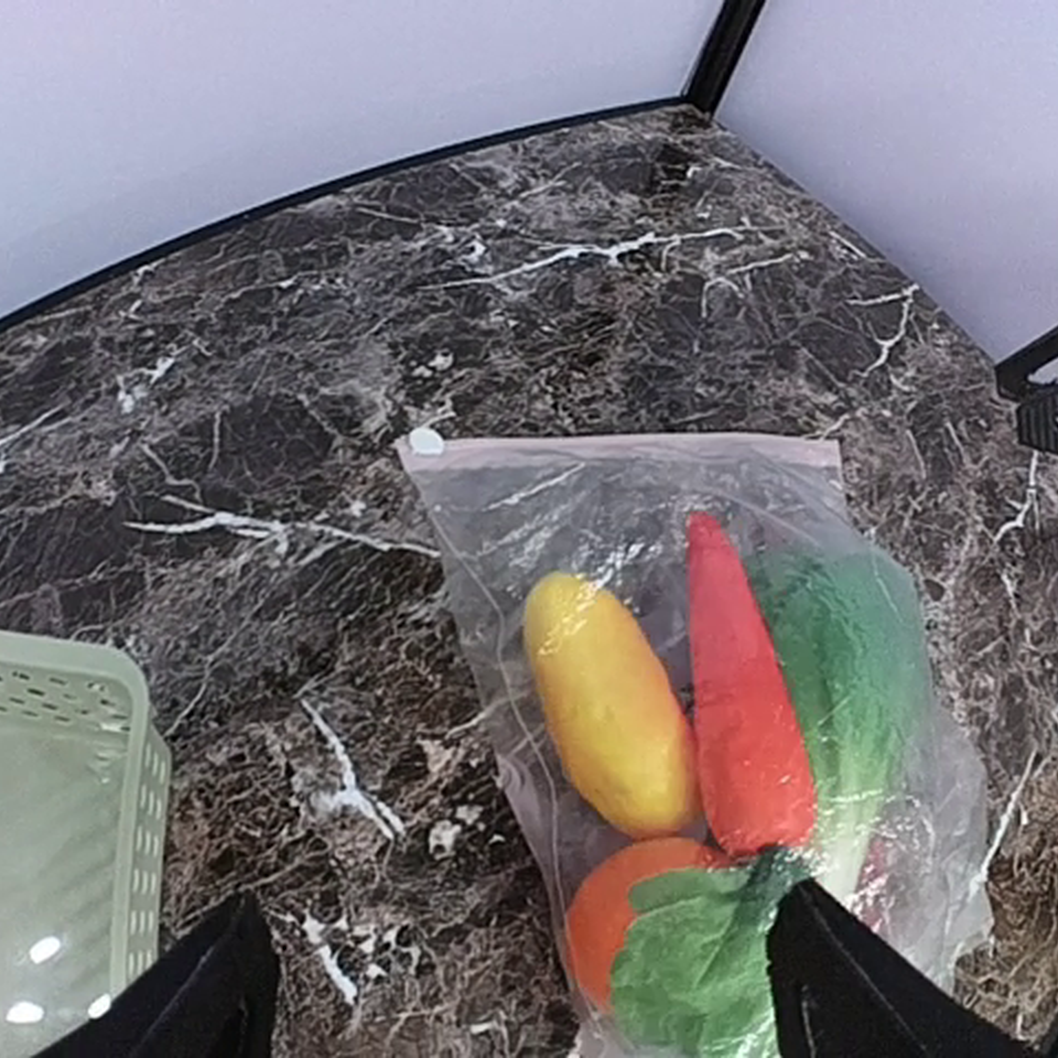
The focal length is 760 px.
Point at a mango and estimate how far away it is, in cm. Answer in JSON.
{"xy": [618, 726], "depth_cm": 28.1}
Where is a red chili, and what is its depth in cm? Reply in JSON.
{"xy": [754, 770], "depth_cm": 26.2}
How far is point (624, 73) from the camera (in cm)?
62.0
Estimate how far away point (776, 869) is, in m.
0.238
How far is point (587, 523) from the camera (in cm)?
38.3
